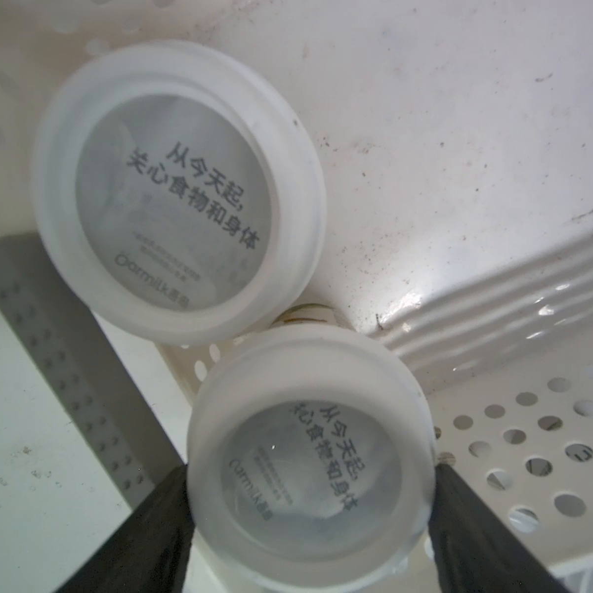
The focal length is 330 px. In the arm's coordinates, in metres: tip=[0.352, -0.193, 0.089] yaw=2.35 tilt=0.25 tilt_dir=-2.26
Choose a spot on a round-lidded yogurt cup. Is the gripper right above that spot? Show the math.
Round-lidded yogurt cup: pixel (309, 456)
Going straight down, the gripper lands at: (314, 480)
Offset right in the image ≈ -0.001 m
Offset up in the image ≈ 0.013 m
Image right, in the arm's axes = (cos(yaw), sin(yaw)) = (cos(2.35), sin(2.35)) = (-0.703, 0.711)
Image up, in the arm's axes = (-sin(yaw), cos(yaw)) = (-0.711, -0.703)
Move = offset right × image right + offset up × image up = -0.001 × (-0.703, 0.711) + 0.013 × (-0.711, -0.703) = (-0.009, -0.010) m
Target = tip + move = (0.352, -0.193) + (-0.009, -0.010) = (0.343, -0.203) m
Length of the move = √((-0.009)² + (-0.010)²) = 0.013 m
Lined up (within 0.02 m)? 0.013 < 0.02, so yes
